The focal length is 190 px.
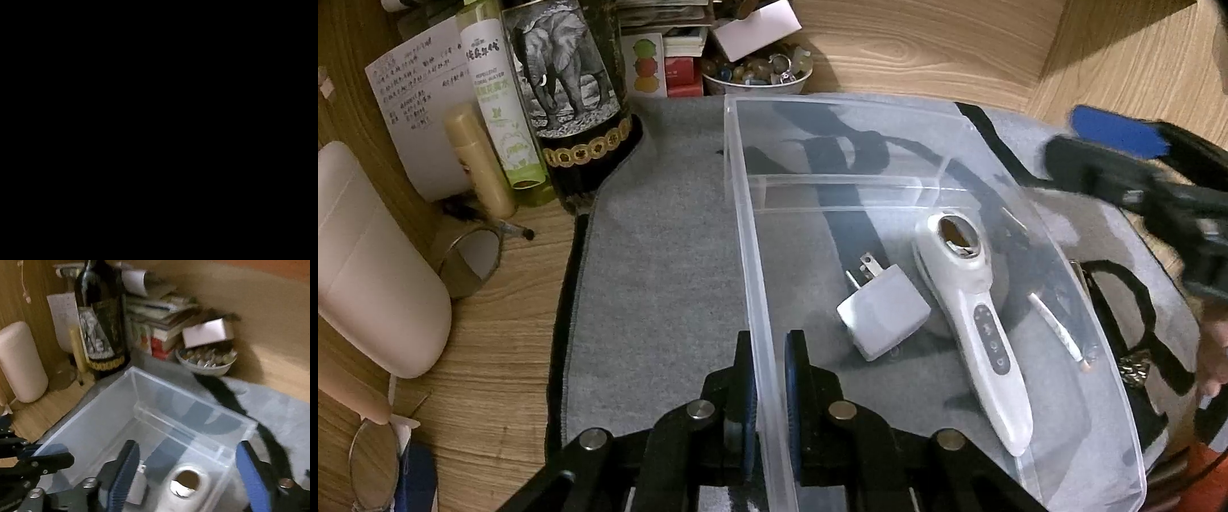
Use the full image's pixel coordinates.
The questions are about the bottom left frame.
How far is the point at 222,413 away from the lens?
0.611 ft

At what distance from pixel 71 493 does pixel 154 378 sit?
170mm

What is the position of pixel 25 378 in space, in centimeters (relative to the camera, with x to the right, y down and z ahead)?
(-25.1, -1.7, 31.2)

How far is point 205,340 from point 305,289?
19.8cm

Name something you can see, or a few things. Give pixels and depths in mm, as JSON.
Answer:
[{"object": "bin", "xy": [141, 408], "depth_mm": 276}, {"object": "adapter", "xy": [138, 487], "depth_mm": 186}]

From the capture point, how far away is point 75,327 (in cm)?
35.7

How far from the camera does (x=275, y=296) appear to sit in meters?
0.26

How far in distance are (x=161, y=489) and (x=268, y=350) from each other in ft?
0.99

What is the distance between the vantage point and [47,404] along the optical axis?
341 millimetres

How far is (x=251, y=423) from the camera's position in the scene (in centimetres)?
16.9

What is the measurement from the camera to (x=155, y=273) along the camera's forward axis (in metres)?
0.37

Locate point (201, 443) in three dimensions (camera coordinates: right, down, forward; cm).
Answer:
(5.9, 7.5, 23.9)

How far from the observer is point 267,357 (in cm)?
32.3

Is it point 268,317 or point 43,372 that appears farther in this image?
point 43,372

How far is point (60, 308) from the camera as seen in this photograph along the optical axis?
1.170 ft

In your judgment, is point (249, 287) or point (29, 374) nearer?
point (249, 287)

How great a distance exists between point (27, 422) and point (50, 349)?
17.5 cm

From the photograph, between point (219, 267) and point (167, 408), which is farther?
point (219, 267)
